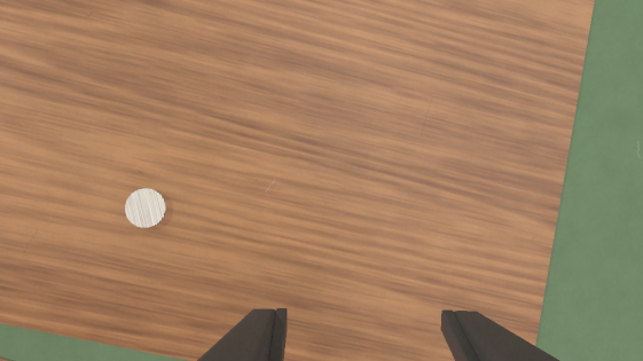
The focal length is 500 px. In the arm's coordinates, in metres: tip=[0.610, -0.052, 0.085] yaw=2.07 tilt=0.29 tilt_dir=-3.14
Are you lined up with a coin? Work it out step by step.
Coin: pixel (144, 208)
Spot straight below the gripper: (289, 235)
Error right in the picture ≈ -0.081 m
Error up in the picture ≈ 0.016 m
Picture right, in the arm's axes = (cos(yaw), sin(yaw)) = (cos(2.07), sin(2.07)) = (-0.479, 0.878)
Picture up, in the arm's axes = (-sin(yaw), cos(yaw)) = (-0.878, -0.479)
Move = error right × picture right + error up × picture up = -0.081 × (-0.479, 0.878) + 0.016 × (-0.878, -0.479) = (0.025, -0.079) m
Target = tip + move = (0.610, -0.052) + (0.025, -0.079) = (0.635, -0.131) m
Distance to move = √(0.025² + (-0.079)²) = 0.083 m
Lined up (within 0.02 m)? 0.083 ≥ 0.02, so no
